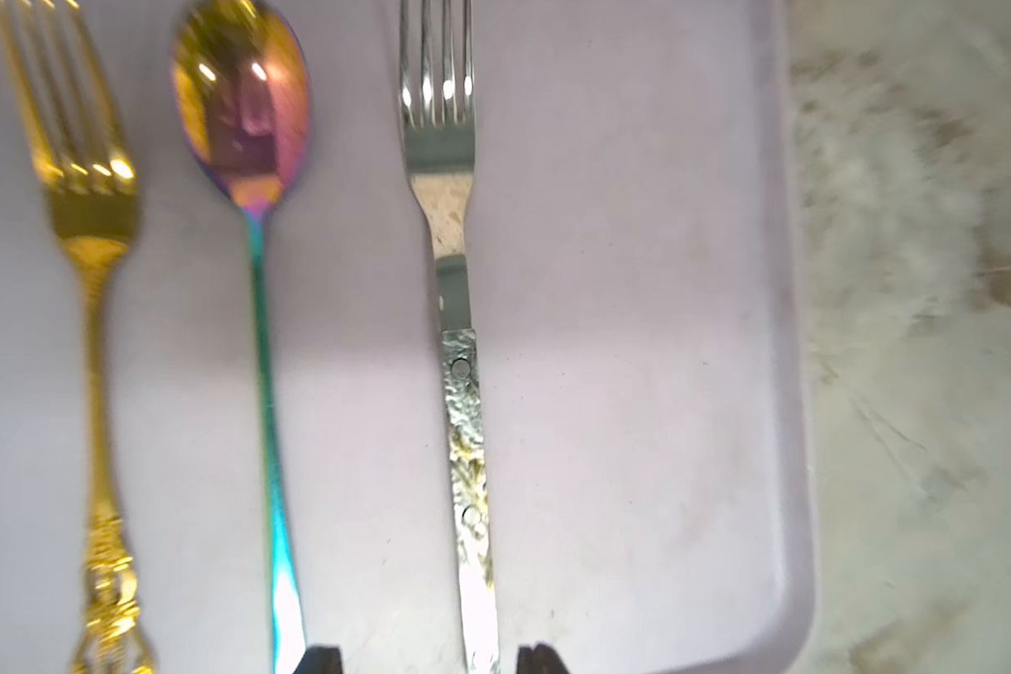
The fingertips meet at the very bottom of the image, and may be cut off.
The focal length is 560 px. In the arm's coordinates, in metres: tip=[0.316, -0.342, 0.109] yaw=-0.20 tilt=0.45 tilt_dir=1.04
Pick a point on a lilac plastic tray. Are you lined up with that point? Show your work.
Lilac plastic tray: pixel (631, 227)
Spot straight below the gripper: (397, 505)
Offset right in the image ≈ 0.079 m
Offset up in the image ≈ 0.086 m
Image right, in the arm's axes = (cos(yaw), sin(yaw)) = (cos(-0.20), sin(-0.20)) = (0.980, -0.199)
Image up, in the arm's axes = (-sin(yaw), cos(yaw)) = (0.199, 0.980)
Move = offset right * image right + offset up * image up = 0.079 * (0.980, -0.199) + 0.086 * (0.199, 0.980) = (0.095, 0.069) m
Goal = tip + move = (0.316, -0.342) + (0.095, 0.069) = (0.411, -0.273) m
Distance to move = sqrt(0.095^2 + 0.069^2) = 0.117 m
Lined up (within 0.02 m)? 0.117 >= 0.02, so no
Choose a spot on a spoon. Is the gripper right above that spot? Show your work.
Spoon: pixel (240, 73)
Spot straight below the gripper: (397, 505)
Offset right in the image ≈ -0.044 m
Offset up in the image ≈ 0.121 m
Image right, in the arm's axes = (cos(yaw), sin(yaw)) = (cos(-0.20), sin(-0.20)) = (0.980, -0.199)
Image up, in the arm's axes = (-sin(yaw), cos(yaw)) = (0.199, 0.980)
Move = offset right * image right + offset up * image up = -0.044 * (0.980, -0.199) + 0.121 * (0.199, 0.980) = (-0.019, 0.127) m
Goal = tip + move = (0.316, -0.342) + (-0.019, 0.127) = (0.297, -0.215) m
Distance to move = sqrt((-0.019)^2 + 0.127^2) = 0.128 m
Lined up (within 0.02 m)? 0.128 >= 0.02, so no
